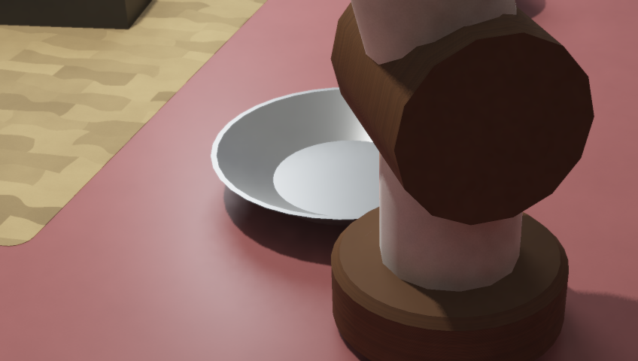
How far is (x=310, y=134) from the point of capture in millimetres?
665

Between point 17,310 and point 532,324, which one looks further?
point 17,310

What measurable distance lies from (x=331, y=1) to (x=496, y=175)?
1.532 ft

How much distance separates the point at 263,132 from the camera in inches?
25.76

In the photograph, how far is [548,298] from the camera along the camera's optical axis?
475 mm

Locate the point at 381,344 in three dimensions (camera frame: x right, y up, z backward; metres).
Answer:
(0.027, -0.071, -0.478)

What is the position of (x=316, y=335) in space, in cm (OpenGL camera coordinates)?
(-0.1, -7.2, -51.0)

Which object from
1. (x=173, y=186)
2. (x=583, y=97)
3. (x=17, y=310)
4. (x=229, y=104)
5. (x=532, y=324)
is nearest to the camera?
(x=583, y=97)

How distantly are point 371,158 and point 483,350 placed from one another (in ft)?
0.66

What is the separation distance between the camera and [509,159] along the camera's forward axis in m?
0.43

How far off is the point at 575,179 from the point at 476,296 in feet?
0.58

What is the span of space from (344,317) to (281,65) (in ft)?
1.04

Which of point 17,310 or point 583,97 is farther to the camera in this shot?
point 17,310

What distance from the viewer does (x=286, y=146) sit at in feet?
2.15

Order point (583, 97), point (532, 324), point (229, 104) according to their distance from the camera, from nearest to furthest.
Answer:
point (583, 97) → point (532, 324) → point (229, 104)

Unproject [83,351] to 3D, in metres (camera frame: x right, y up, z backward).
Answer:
(-0.108, -0.078, -0.505)

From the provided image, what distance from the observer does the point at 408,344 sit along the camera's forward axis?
0.47m

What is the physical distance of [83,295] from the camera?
543 mm

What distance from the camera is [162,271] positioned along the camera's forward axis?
0.56 metres

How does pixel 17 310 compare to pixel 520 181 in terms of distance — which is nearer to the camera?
pixel 520 181

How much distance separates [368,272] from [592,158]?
21.3 cm

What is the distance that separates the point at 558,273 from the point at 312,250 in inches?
5.42

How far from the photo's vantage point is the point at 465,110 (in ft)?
1.37
